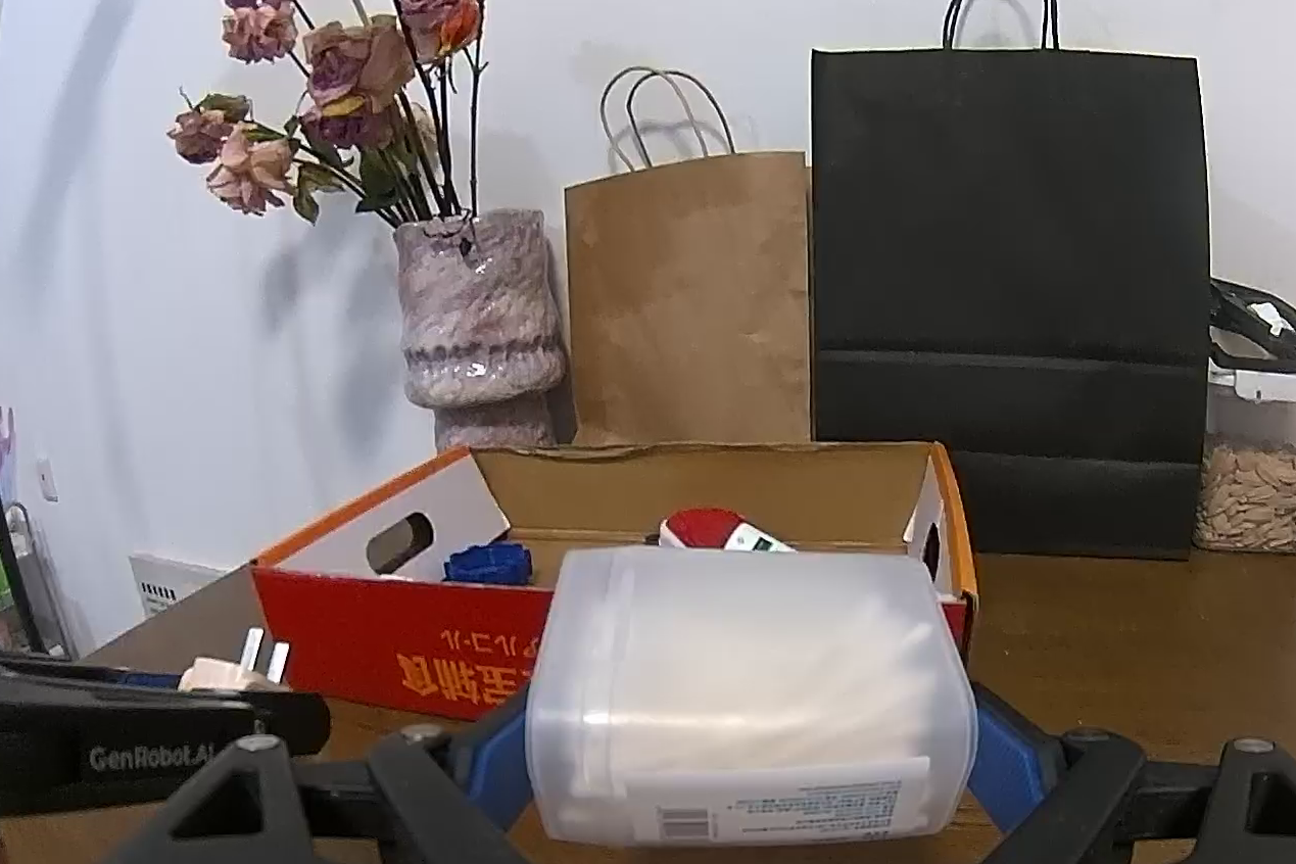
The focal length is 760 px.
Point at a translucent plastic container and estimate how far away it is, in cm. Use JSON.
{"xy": [706, 697], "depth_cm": 12.1}
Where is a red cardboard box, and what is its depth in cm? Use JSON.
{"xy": [354, 590], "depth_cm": 29.3}
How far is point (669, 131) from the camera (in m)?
0.56
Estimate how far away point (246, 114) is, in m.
0.51
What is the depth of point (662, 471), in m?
0.50
